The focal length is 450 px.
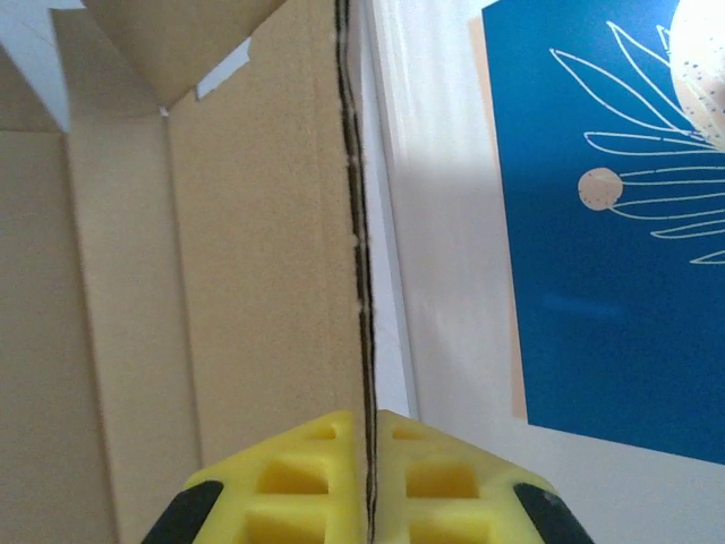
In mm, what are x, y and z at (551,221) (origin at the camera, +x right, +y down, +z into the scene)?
(177, -47, 411)

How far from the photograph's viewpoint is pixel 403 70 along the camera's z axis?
0.498 metres

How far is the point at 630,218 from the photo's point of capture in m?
0.365

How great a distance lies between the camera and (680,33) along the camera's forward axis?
12.83 inches

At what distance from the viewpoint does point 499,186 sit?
0.442m

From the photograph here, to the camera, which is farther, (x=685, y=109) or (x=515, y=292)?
(x=515, y=292)

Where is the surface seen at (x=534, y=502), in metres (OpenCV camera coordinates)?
(0.023, 0.031, 0.059)

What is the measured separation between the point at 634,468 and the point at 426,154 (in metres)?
0.364

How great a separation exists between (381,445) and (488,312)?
42.1 centimetres

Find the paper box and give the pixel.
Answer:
(228, 283)

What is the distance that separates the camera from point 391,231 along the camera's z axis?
52.5cm

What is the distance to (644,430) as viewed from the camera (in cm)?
38.1

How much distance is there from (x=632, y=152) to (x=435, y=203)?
0.196 meters

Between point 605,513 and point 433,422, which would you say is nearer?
point 605,513

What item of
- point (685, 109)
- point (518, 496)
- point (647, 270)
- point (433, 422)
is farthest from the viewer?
point (433, 422)

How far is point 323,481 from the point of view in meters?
0.072

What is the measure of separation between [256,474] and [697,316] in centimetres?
39.3

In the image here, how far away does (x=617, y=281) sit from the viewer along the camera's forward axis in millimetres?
379
